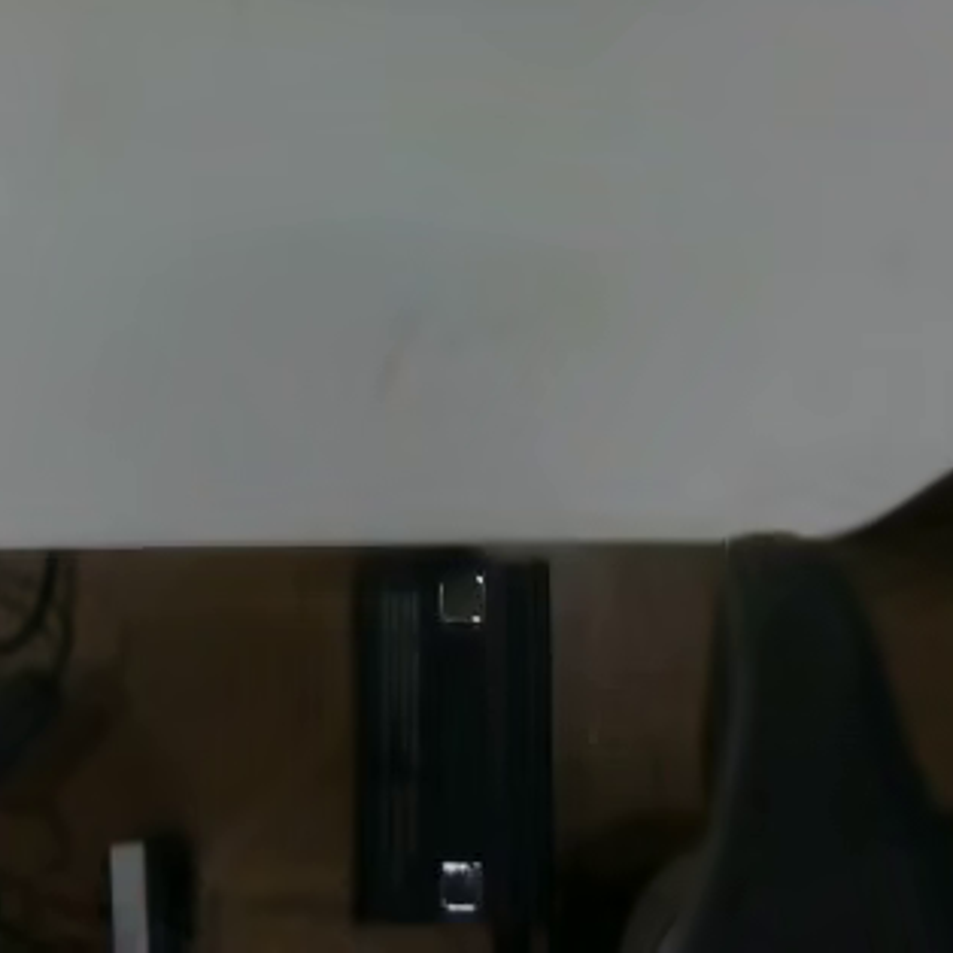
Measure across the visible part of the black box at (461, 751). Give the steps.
Real size ≈ 12.2 cm
Edge pixels: (356, 751), (550, 751)
Size in the image = 550 − 356 = 194 px
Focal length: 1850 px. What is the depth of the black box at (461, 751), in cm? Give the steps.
Distance from the camera = focal length × real size ÷ size in the image = 1850 × 12.2 ÷ 194 = 116.3 cm
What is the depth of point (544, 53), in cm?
40.3
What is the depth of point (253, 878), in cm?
118.5
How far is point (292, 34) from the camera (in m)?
0.404
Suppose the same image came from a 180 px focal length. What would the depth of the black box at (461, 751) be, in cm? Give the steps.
Distance from the camera = focal length × real size ÷ size in the image = 180 × 12.2 ÷ 194 = 11.3 cm
